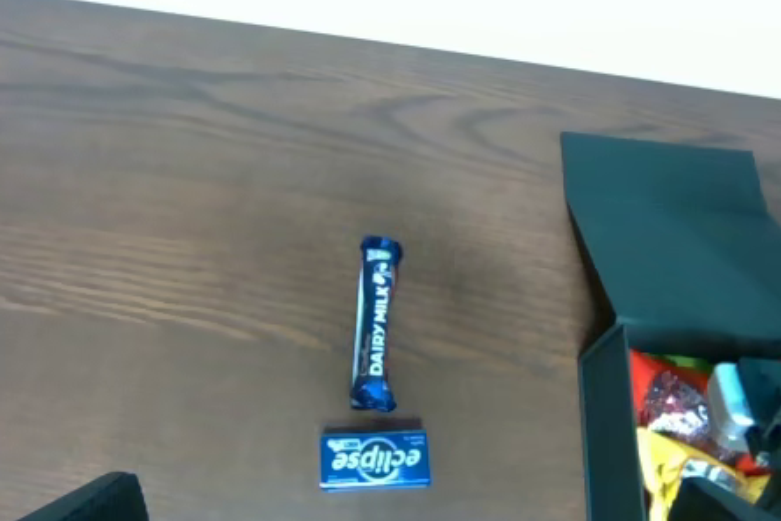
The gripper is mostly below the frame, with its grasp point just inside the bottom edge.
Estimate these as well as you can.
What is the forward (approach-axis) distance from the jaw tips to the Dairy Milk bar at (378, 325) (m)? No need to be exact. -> 0.31m along the approach axis.
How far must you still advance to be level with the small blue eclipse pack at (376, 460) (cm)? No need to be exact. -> 24cm along the approach axis.
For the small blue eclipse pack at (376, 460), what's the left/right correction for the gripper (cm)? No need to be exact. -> Estimate: 2cm left.
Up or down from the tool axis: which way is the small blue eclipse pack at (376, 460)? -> It's down in the gripper's frame.
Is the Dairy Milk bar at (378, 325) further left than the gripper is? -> Yes
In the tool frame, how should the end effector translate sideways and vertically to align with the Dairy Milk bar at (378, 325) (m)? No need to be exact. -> Shift 0.02m left and 0.13m down.
